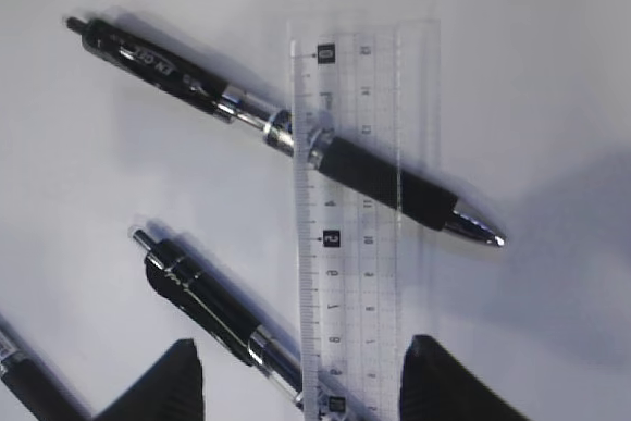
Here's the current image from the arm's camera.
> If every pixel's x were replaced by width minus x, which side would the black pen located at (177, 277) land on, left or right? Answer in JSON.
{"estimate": "right"}
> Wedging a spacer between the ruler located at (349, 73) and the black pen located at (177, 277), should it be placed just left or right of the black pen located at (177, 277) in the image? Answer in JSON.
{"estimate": "right"}
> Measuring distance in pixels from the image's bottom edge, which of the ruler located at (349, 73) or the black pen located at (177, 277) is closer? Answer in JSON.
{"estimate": "the black pen"}
